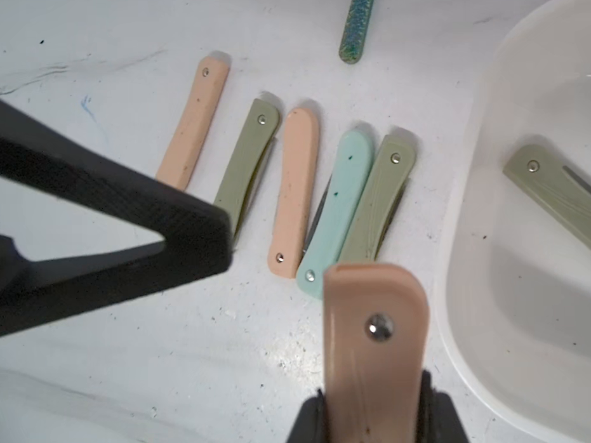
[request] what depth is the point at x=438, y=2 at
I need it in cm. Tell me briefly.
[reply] The point at x=438, y=2 is at a depth of 23.4 centimeters.
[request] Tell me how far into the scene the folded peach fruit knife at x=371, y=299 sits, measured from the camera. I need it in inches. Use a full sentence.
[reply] Looking through the camera, the folded peach fruit knife at x=371, y=299 is about 3.6 inches away.
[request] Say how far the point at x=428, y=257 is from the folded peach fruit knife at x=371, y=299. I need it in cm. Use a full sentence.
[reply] Measured in 3D, the distance from the point at x=428, y=257 to the folded peach fruit knife at x=371, y=299 is 15.9 centimeters.
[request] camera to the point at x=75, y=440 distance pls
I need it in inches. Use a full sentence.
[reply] The point at x=75, y=440 appears at a camera distance of 14.8 inches.
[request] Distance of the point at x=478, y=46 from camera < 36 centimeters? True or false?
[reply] true
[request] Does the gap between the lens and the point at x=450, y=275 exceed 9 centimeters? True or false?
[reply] true
